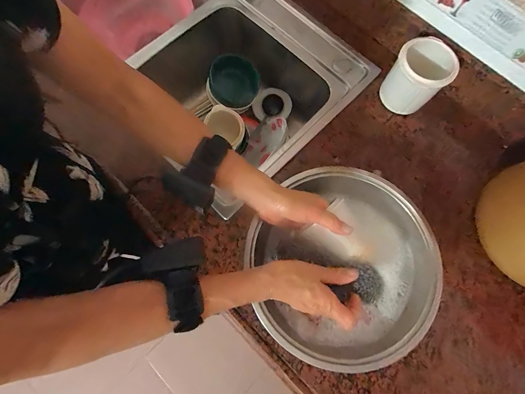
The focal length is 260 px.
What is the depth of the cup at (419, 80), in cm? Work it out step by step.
Opposite edges: (381, 102), (449, 46)
Physical span ≈ 15.5 cm
Span in the image = √((449 - 381)² + (102 - 46)²) = 88 px
Distance from the camera = focal length × physical span / span in the image = 260 × 15.5 / 88 = 45.8 cm
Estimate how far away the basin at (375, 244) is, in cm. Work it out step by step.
Opposite edges: (343, 166), (343, 372)
Physical span ≈ 31.4 cm
Span in the image = 372 - 166 = 206 px
Distance from the camera = focal length × physical span / span in the image = 260 × 31.4 / 206 = 39.6 cm
